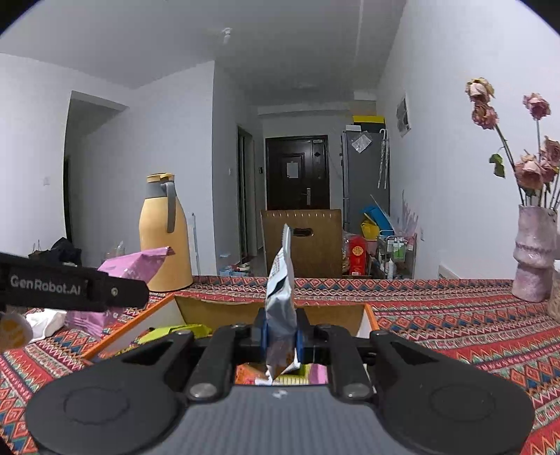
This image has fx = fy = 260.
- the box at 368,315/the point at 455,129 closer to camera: The box at 368,315.
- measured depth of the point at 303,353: 0.3 ft.
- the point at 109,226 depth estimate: 10.2 ft.
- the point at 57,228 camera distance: 6.4 ft.
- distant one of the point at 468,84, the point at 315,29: The point at 315,29.
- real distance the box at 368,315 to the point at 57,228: 9.6 ft.
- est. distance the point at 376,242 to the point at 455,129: 4.4 ft.
